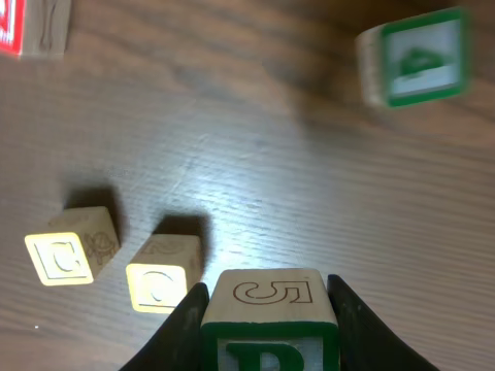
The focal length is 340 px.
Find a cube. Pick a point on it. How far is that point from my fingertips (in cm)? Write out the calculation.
Where the fingertips would meet: pixel (257, 306), depth ≈ 9.5 cm
Cube: pixel (269, 323), depth ≈ 7.0 cm
Ahead = object depth - fingertip depth = 7.0 - 9.5 = -2.5 cm
Right of the fingertips ≈ 0.3 cm
Down from the fingertips ≈ -0.5 cm
Straight-line distance = √(ahead² + right² + down²) = √((-2.5)² + 0.3² + (-0.5)²) = 2.6 cm
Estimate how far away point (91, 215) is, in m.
0.179
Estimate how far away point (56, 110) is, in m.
0.172
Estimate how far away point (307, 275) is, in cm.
9.2
